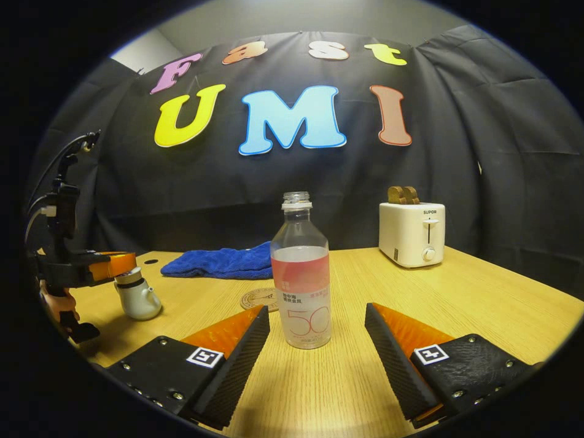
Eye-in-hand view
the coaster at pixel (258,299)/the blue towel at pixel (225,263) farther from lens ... the blue towel
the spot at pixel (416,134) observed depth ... 20.1 in
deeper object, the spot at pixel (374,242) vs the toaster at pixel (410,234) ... the spot at pixel (374,242)
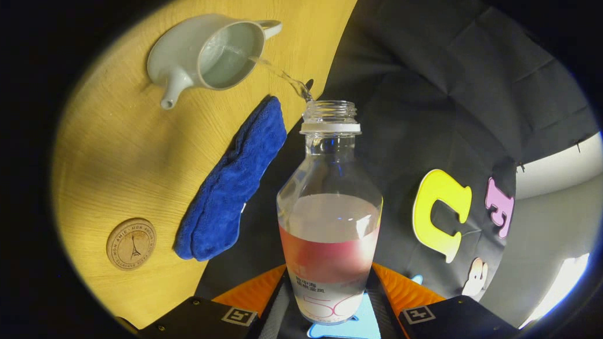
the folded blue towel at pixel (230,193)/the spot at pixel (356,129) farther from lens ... the folded blue towel at pixel (230,193)
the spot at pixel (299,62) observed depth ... 12.4 in
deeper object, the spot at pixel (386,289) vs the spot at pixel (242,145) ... the spot at pixel (242,145)
